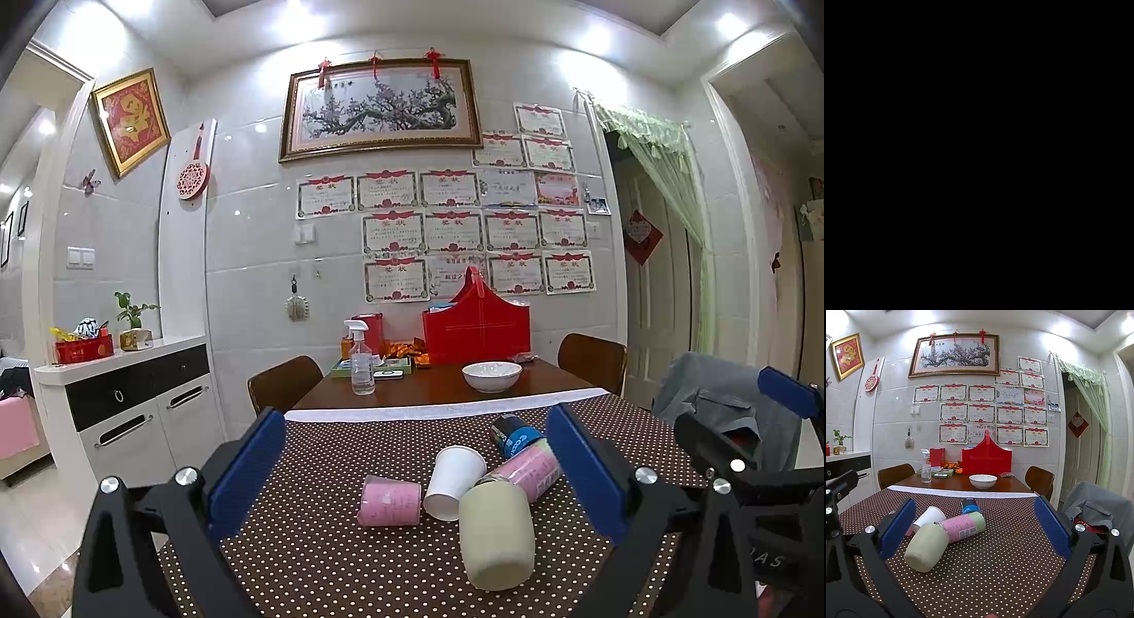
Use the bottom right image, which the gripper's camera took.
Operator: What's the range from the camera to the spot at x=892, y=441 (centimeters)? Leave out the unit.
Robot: 136
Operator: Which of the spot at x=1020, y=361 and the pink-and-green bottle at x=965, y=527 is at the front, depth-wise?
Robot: pink-and-green bottle at x=965, y=527
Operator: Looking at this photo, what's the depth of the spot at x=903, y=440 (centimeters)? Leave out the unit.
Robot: 136
